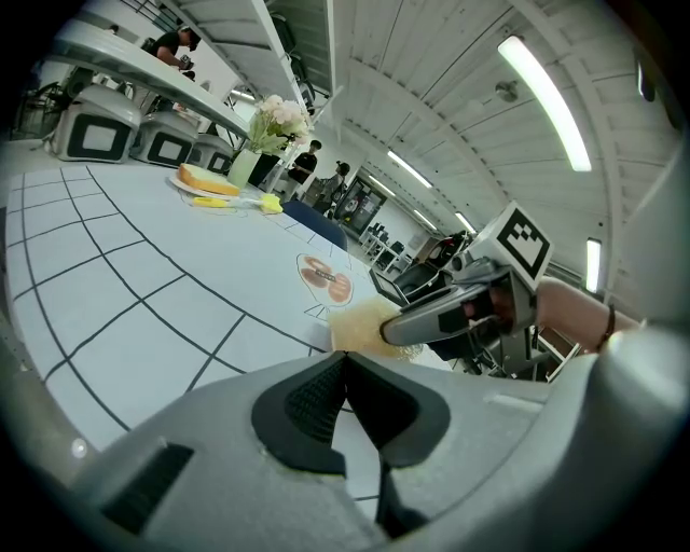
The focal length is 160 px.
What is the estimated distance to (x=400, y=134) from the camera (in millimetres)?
2697

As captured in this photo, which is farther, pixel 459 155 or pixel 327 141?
pixel 327 141

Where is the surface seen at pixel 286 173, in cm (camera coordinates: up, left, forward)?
(219.4, 131.6, 316.9)

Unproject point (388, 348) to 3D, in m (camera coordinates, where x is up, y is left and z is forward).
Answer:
(-0.079, -0.044, 0.155)

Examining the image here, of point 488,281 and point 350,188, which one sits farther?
point 350,188

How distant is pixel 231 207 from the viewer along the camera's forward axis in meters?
0.29

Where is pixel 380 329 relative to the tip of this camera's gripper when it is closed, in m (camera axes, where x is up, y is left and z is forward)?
(-0.006, -0.027, 0.050)

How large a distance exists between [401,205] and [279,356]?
480.9 cm

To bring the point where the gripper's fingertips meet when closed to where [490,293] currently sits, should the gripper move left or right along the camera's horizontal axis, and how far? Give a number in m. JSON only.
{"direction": "right", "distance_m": 0.125}

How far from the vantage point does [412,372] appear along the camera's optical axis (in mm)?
71

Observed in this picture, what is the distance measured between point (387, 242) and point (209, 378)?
4629mm

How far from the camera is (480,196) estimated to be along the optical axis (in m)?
2.67

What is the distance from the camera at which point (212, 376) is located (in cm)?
7.6

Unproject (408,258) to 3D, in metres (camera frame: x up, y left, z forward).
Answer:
(0.389, -1.771, 4.442)

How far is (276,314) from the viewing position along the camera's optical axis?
0.16 meters

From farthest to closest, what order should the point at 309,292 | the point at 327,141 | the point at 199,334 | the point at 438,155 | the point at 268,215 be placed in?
the point at 327,141, the point at 438,155, the point at 268,215, the point at 309,292, the point at 199,334

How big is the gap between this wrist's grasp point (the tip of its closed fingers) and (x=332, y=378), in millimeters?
30

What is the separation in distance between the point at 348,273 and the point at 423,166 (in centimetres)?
422.6

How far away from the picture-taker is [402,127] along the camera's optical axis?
8.099 ft

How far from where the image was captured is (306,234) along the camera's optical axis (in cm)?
47.6

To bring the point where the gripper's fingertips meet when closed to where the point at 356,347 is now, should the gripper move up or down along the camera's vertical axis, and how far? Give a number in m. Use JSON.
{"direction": "down", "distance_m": 0.024}

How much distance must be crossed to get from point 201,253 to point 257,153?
1.216 feet

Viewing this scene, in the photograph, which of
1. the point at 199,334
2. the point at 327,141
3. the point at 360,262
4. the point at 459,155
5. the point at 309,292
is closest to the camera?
the point at 199,334

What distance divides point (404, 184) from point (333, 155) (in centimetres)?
220.8

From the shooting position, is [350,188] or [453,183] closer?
[453,183]

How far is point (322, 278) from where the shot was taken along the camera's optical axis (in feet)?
0.97

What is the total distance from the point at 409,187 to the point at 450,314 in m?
4.89
